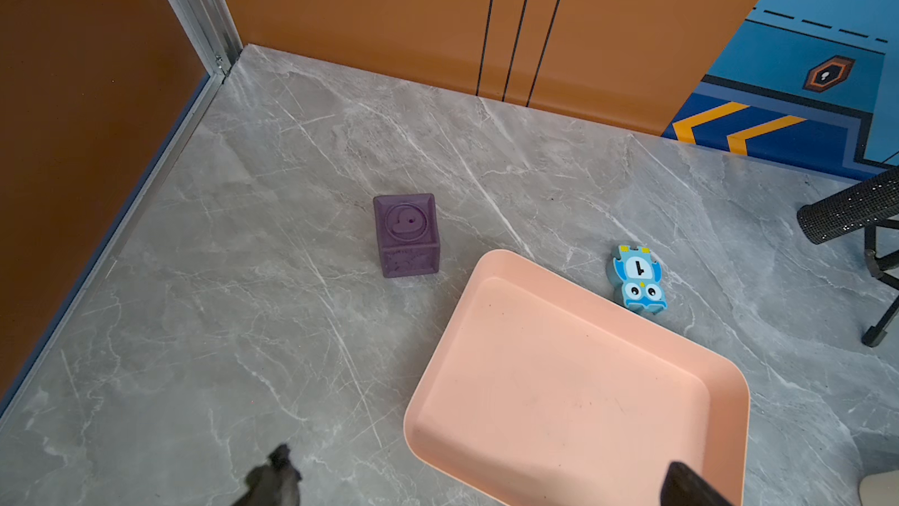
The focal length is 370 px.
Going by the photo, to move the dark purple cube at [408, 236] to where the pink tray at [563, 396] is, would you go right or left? Right.
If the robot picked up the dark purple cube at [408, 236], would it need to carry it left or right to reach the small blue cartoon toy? Right.
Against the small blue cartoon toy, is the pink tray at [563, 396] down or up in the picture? Down.
